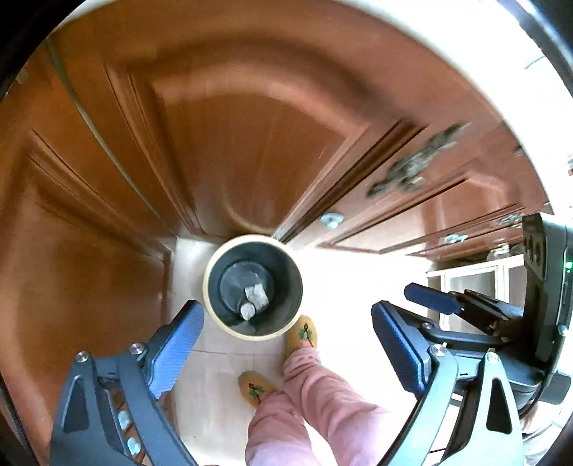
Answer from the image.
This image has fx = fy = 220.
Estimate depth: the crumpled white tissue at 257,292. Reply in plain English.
The camera sees the crumpled white tissue at 257,292 at a depth of 66.7 cm.
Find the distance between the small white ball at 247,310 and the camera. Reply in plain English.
The range from the camera to the small white ball at 247,310 is 63.2 cm.
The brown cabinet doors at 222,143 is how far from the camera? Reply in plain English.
The brown cabinet doors at 222,143 is at a depth of 19.6 cm.
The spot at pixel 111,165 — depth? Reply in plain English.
The camera is separated from the spot at pixel 111,165 by 20.5 cm.
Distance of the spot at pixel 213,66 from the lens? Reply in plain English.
The camera is separated from the spot at pixel 213,66 by 10.6 cm.
